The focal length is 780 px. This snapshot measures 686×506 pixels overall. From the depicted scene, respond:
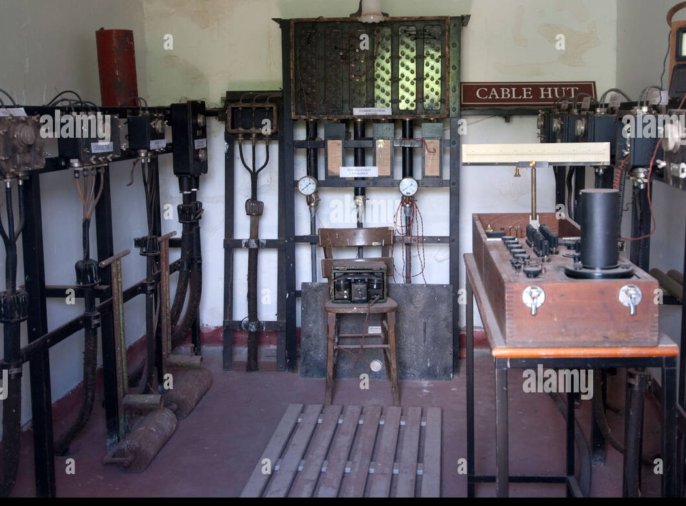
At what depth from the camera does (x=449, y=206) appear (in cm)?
453

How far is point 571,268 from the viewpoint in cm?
205

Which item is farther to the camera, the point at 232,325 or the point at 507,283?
the point at 232,325

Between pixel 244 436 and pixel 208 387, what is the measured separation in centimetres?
67

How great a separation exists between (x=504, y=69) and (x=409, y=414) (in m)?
2.10

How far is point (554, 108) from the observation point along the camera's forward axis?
13.4ft

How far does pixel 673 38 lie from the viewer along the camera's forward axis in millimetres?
2758

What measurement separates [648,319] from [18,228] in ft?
6.87

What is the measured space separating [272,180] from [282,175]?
0.65ft

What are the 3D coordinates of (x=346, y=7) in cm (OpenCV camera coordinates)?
(2, -146, 462)

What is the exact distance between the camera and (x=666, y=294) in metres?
3.31

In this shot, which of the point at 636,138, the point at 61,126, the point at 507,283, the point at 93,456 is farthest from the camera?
the point at 93,456

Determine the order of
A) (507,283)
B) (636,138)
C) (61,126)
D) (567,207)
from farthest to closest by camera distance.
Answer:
(567,207), (61,126), (636,138), (507,283)

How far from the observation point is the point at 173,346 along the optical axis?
440 cm

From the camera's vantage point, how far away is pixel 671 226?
12.0 ft

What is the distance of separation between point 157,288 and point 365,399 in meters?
1.25

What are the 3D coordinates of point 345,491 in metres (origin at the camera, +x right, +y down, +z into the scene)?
(0.01, 0.97, 3.18)

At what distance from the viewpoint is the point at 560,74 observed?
456 cm

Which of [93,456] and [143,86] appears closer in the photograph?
[93,456]

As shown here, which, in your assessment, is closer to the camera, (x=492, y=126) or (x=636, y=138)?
(x=636, y=138)

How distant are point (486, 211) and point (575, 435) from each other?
5.67ft

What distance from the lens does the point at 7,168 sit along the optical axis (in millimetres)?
2586

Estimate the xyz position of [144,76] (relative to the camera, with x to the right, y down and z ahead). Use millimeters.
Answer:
(-1224, -1087, 4816)
